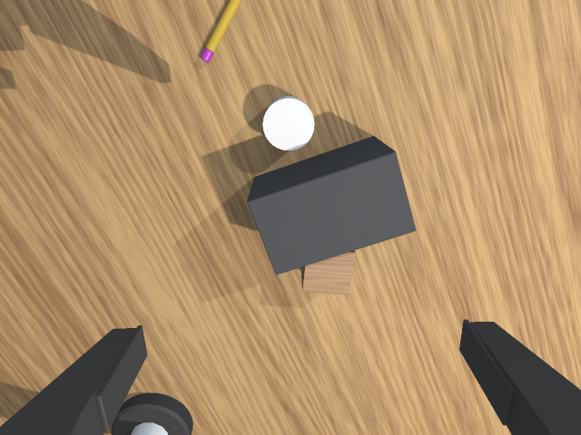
range the box seen at x=330, y=204 to the pen seen at x=220, y=30 - 17.0cm
range the cylinder seen at x=288, y=123 to point x=316, y=218 - 8.4cm
range the block seen at x=329, y=275 to point x=178, y=65 - 22.6cm
range point x=326, y=91 to point x=419, y=235 - 16.9cm
range point x=187, y=304 to point x=312, y=346 - 14.4cm
front-most of the block seen at x=329, y=275, the box seen at x=330, y=204 - the box
depth reading for the pen seen at x=220, y=30 - 33.1cm
viewer distance to the cylinder seen at x=288, y=123 - 33.2cm
